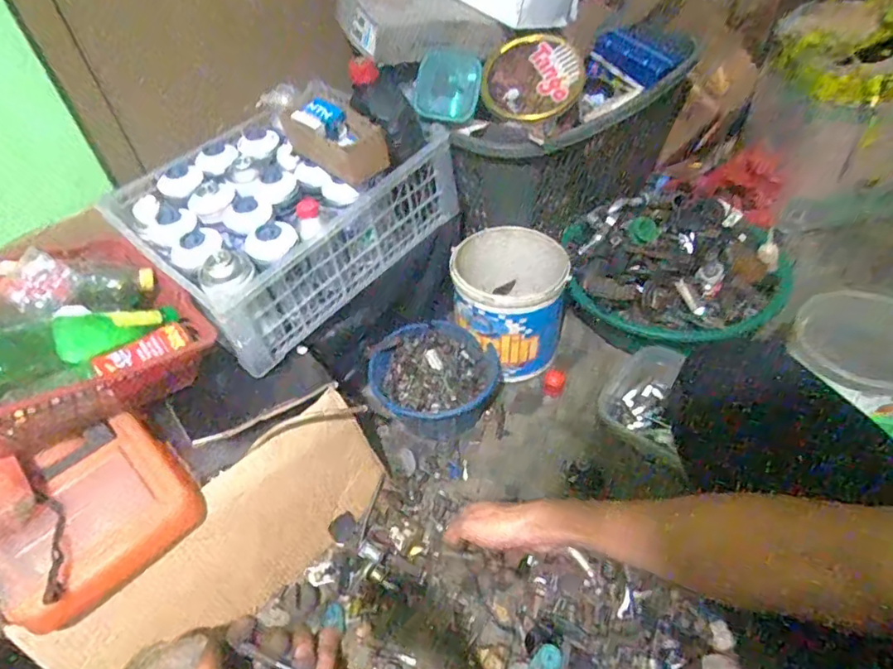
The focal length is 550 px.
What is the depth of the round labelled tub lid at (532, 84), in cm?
81.1
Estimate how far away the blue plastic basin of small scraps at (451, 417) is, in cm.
89.0
